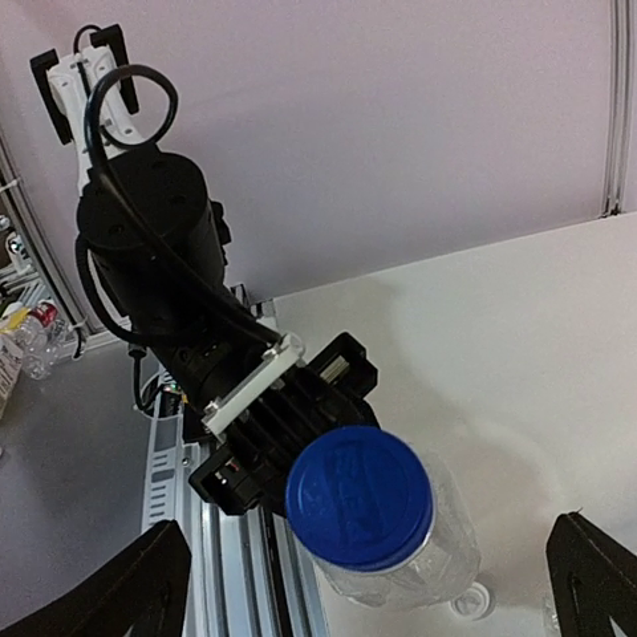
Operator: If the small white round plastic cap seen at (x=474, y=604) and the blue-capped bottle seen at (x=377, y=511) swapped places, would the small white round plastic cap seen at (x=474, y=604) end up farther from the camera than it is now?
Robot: no
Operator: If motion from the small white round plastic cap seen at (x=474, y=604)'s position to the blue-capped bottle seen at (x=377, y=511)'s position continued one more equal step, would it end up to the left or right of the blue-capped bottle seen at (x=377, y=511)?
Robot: left
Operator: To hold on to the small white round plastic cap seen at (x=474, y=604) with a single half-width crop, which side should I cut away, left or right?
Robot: left
